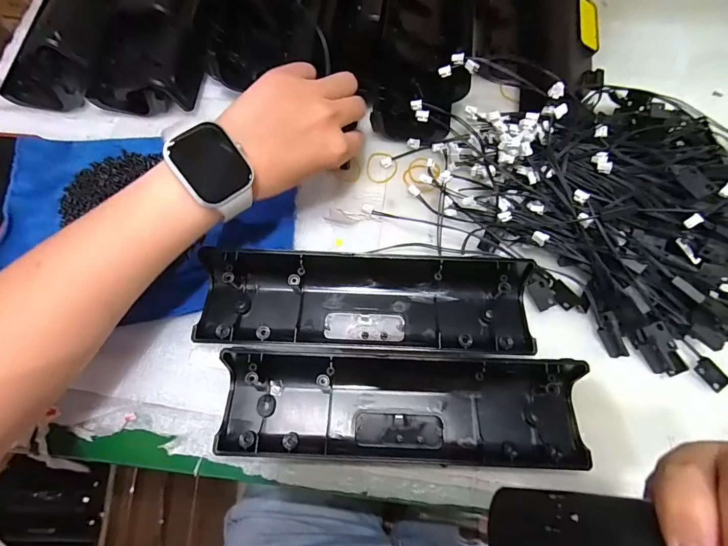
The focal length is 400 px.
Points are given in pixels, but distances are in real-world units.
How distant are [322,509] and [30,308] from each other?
0.37 m

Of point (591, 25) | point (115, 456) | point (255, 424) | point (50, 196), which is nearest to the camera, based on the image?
point (255, 424)

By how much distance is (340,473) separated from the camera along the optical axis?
27.9 centimetres

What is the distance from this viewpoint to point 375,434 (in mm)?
280

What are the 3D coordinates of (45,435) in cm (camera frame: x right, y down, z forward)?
(-23.2, 11.8, 28.8)

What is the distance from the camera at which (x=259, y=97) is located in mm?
254

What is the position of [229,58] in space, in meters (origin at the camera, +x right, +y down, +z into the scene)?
(-0.120, -0.192, 0.353)

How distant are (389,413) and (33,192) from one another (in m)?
0.35

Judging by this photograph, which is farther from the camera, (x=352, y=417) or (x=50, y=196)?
(x=50, y=196)

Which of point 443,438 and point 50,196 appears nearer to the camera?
point 443,438

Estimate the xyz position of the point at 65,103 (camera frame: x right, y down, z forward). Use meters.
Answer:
(-0.276, -0.156, 0.365)

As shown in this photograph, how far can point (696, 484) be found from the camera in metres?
0.12

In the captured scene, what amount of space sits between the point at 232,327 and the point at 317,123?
15.8 cm

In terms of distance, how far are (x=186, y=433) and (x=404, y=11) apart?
1.277 feet

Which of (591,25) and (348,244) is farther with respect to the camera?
(591,25)

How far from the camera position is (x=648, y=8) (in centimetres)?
42.2

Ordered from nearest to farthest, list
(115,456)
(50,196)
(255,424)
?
(255,424), (115,456), (50,196)

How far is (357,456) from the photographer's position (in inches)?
10.92

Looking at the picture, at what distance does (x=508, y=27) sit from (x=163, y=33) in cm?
35.2

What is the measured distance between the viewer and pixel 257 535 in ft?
1.41

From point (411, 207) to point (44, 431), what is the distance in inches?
12.94

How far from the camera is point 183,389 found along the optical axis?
293mm

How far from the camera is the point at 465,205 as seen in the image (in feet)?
1.06
